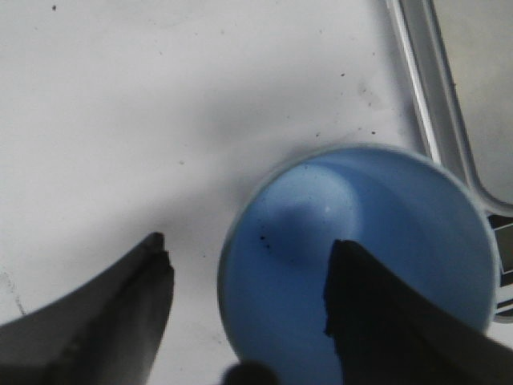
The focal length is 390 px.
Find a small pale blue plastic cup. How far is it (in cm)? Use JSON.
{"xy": [380, 196], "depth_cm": 16.0}
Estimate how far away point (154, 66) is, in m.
0.177
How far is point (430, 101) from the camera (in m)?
0.160
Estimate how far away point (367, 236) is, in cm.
17.3
